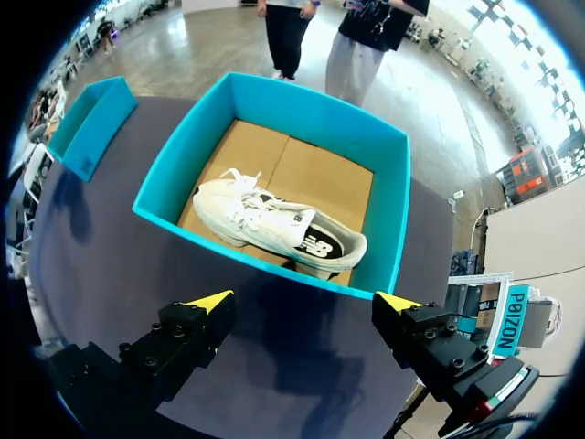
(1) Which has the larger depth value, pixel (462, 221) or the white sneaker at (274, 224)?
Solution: Seen from the camera, of pixel (462, 221) and the white sneaker at (274, 224) the further one is pixel (462, 221).
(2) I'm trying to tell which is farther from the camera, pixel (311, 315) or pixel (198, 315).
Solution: In terms of distance to the camera, between pixel (311, 315) and pixel (198, 315) the larger belongs to pixel (311, 315).
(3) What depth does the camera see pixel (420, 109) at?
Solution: From the lens, pixel (420, 109) is about 184 cm away.
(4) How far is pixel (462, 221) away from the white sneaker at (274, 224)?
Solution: A straight line from pixel (462, 221) to the white sneaker at (274, 224) would be 216 cm long.
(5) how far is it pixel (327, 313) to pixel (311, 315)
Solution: The vector from pixel (327, 313) to pixel (311, 315) has a length of 3 cm.
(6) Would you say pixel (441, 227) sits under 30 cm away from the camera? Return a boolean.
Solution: False
